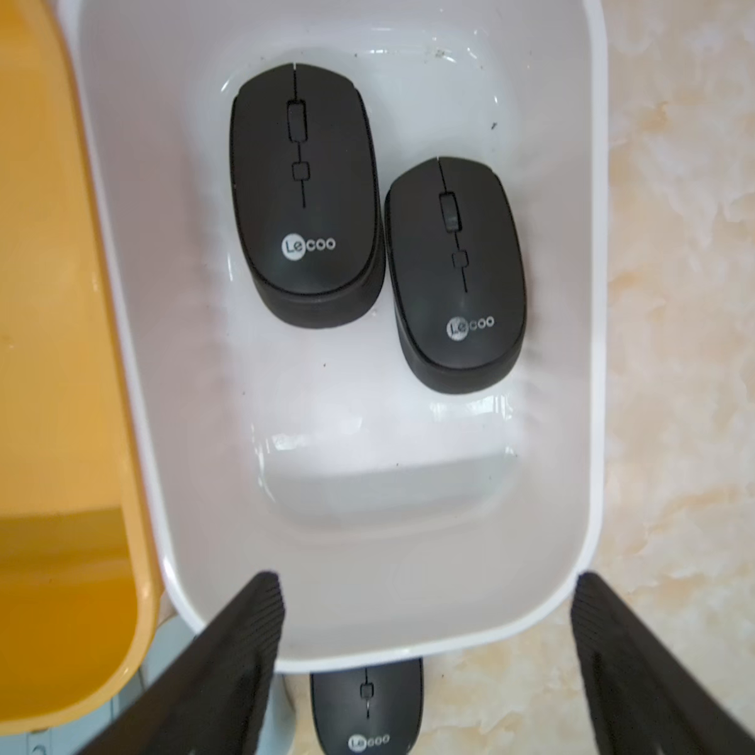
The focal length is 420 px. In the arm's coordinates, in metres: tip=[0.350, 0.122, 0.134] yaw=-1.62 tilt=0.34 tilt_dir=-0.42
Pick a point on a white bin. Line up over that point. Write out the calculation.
White bin: pixel (596, 340)
Where the gripper would land: (402, 435)
Gap right in the picture ~ 0.066 m
Gap up in the picture ~ 0.050 m
Picture right, in the arm's axes = (cos(yaw), sin(yaw)) = (cos(-1.62), sin(-1.62)) = (-0.049, -0.999)
Picture up, in the arm's axes = (-sin(yaw), cos(yaw)) = (0.999, -0.049)
Move = gap right * picture right + gap up * picture up = 0.066 * (-0.049, -0.999) + 0.050 * (0.999, -0.049) = (0.047, -0.068) m
New position = tip + move = (0.350, 0.122) + (0.047, -0.068) = (0.397, 0.054) m
Distance to move = sqrt(0.047**2 + (-0.068)**2) = 0.083 m
Lined up to begin with (within 0.02 m)? 0.083 >= 0.02, so no
